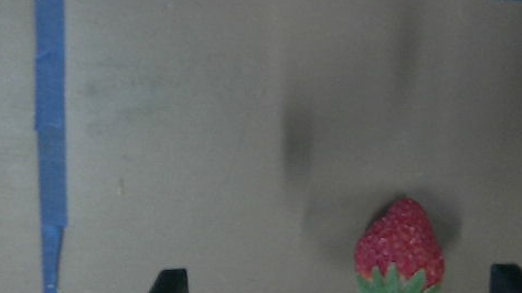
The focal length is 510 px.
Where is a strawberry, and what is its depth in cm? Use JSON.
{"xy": [400, 266], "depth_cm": 17.7}
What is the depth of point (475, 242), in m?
0.205
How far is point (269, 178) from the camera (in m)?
0.194
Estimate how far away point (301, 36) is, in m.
0.181
